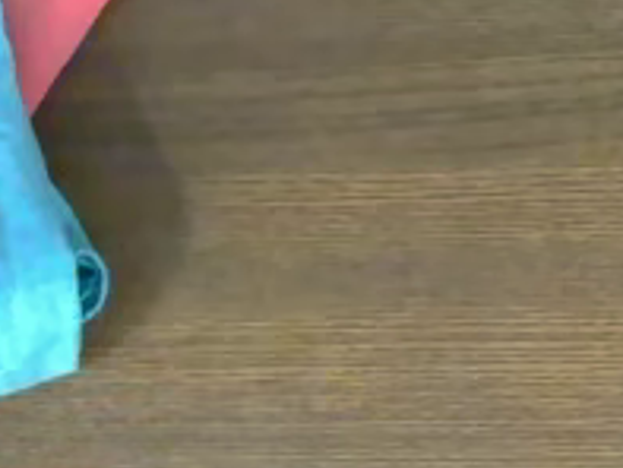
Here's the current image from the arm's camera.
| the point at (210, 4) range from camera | 36.5 centimeters. |
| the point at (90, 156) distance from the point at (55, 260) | 5.7 centimeters. |
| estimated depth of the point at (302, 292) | 32.4 centimeters. |
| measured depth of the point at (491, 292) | 30.9 centimeters. |
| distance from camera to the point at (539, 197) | 31.6 centimeters. |
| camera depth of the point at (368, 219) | 32.6 centimeters. |
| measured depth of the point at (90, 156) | 35.5 centimeters. |
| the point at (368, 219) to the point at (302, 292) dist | 3.0 centimeters. |
